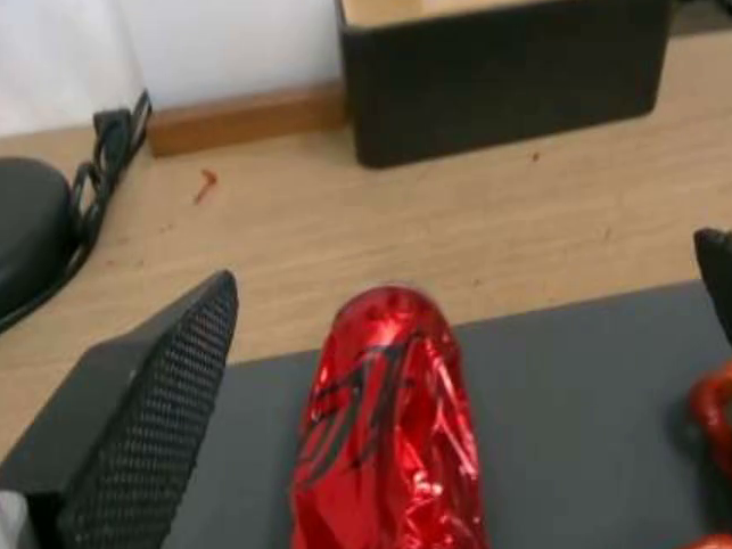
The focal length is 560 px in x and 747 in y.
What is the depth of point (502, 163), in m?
0.395
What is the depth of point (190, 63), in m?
0.431
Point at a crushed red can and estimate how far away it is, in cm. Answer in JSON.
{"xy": [388, 538], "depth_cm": 16.3}
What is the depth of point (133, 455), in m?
0.079
